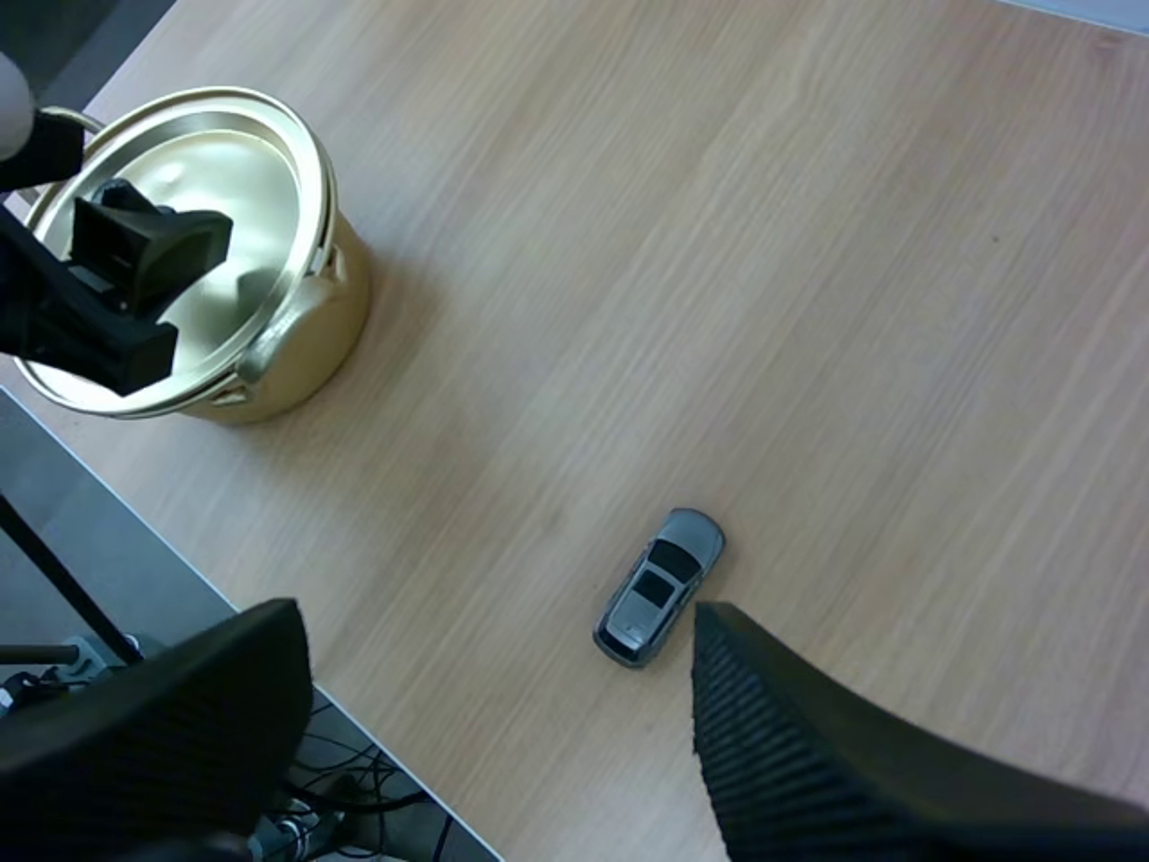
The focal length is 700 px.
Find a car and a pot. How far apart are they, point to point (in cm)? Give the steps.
Car: pixel (640, 615), depth ≈ 26.6 cm
Pot: pixel (270, 324), depth ≈ 28.6 cm
Difference across the image ≈ 18.9 cm
Depth difference = 28.6 - 26.6 = 2.0 cm
Straight-line distance = √(difference across the image² + depth difference²) = √(18.9² + 2.0²) = 19.0 cm
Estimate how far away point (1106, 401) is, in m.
0.27
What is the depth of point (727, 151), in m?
0.35
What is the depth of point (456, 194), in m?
0.38
